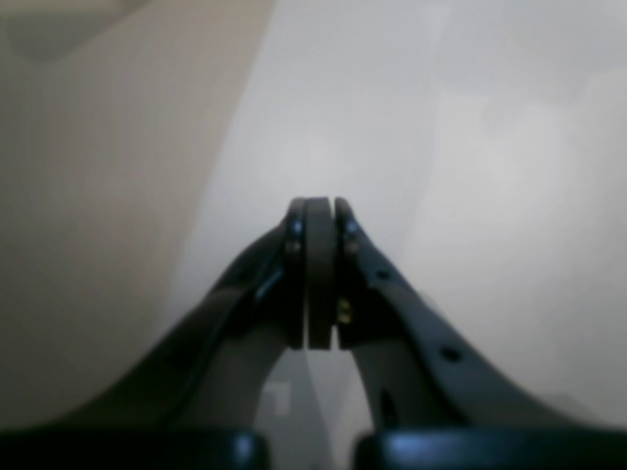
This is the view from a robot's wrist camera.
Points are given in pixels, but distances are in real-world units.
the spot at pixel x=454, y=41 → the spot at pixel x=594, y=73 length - 7.7 centimetres
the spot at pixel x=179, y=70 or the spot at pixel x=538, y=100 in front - the spot at pixel x=538, y=100
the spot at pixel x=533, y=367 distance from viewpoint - 17.6 centimetres
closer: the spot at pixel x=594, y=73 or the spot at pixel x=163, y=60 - the spot at pixel x=594, y=73
